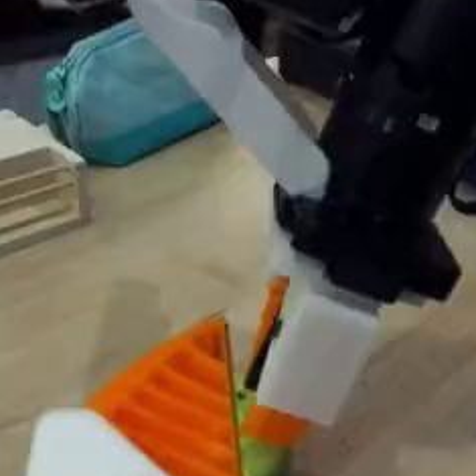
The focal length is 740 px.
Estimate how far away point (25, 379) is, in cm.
41.4
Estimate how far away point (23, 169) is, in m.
0.52
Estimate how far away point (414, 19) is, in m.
0.25
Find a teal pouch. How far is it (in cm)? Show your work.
Pixel: (124, 104)
Endpoints: (71, 50), (156, 148)
Span in the image = sqrt((156 - 71)**2 + (148 - 50)**2) = 130 px
Physical span ~ 10.4 cm
Depth = focal length * physical span / span in the image = 740 * 10.4 / 130 = 59.2 cm
